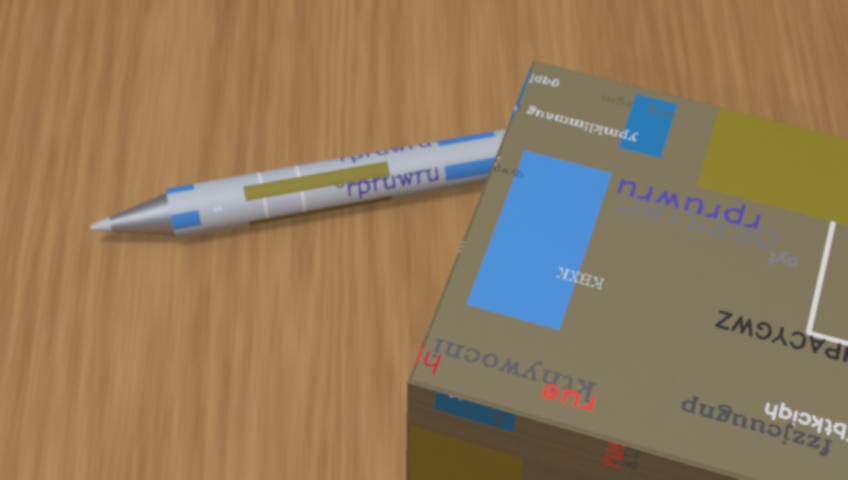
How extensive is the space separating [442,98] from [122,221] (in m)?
0.101

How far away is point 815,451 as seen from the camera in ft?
1.107

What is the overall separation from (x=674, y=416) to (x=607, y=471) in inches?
0.77

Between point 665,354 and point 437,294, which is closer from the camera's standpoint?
point 665,354

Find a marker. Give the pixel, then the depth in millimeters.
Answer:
[311, 188], 436 millimeters

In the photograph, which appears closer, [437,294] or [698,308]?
[698,308]

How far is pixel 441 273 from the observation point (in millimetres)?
435

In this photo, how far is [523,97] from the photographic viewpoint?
15.51 inches

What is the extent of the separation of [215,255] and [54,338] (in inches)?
1.89

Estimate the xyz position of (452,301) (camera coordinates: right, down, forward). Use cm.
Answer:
(0.6, 1.4, 35.8)

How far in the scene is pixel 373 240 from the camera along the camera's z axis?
17.38 inches

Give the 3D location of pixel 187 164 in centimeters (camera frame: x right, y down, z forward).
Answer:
(-6.6, -2.1, 45.6)

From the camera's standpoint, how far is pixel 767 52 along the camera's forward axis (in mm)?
485

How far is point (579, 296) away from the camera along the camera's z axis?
0.360 m

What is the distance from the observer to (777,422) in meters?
0.341

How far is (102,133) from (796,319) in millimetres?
209

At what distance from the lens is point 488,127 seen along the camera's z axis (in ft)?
1.529
